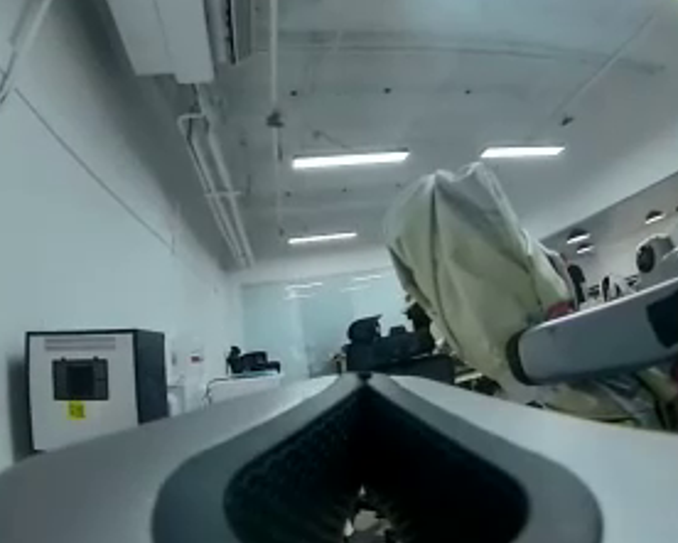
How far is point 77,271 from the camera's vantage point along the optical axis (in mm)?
1729

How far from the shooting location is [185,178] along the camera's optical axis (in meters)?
4.325

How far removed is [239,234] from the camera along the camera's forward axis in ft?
17.652

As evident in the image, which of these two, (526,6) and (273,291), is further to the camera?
(273,291)

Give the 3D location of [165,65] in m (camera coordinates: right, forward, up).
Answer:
(-1.138, 2.016, 1.273)

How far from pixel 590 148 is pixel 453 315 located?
21.837ft

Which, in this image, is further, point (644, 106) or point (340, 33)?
point (644, 106)

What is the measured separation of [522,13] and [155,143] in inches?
143.59

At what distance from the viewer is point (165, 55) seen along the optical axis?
1.938 meters

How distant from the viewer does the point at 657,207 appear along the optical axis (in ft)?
15.633

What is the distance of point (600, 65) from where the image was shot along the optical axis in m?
3.325

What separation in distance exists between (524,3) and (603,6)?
890mm

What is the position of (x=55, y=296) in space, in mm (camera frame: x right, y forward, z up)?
(-1287, 1500, -160)

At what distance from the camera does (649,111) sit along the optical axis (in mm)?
4199

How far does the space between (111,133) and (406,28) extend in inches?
99.95

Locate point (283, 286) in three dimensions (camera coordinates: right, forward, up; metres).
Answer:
(-0.912, 6.177, -0.254)

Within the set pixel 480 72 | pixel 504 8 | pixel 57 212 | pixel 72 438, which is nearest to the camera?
pixel 72 438

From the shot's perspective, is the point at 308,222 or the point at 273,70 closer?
the point at 273,70

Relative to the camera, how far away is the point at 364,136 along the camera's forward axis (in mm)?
4722

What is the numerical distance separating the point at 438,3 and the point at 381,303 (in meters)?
4.671

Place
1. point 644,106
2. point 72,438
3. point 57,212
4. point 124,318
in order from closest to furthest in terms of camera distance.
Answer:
point 72,438 < point 57,212 < point 124,318 < point 644,106

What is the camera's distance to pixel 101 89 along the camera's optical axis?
1.957 meters

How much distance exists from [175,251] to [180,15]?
2.560 meters
